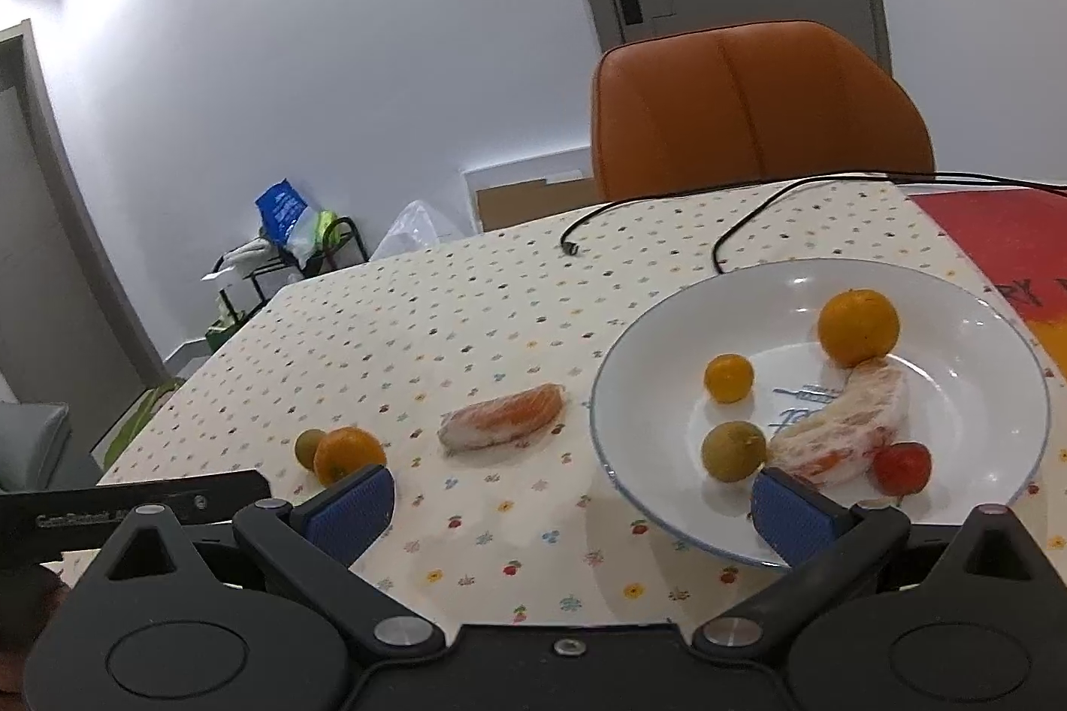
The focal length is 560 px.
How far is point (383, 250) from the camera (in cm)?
174.1
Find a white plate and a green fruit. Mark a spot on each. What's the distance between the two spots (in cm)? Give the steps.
White plate: at (977, 390), depth ≈ 21.3 cm
Green fruit: at (735, 448), depth ≈ 21.9 cm
Gap across the image ≈ 12.6 cm
Depth gap = 21.9 - 21.3 = 0.6 cm
Straight-line distance = √(gap across the image² + depth gap²) = √(12.6² + 0.6²) = 12.6 cm
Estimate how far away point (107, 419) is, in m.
2.050
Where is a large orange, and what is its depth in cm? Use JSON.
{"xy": [343, 451], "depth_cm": 27.1}
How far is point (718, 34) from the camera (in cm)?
67.3
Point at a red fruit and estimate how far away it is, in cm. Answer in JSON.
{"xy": [902, 468], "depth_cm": 19.0}
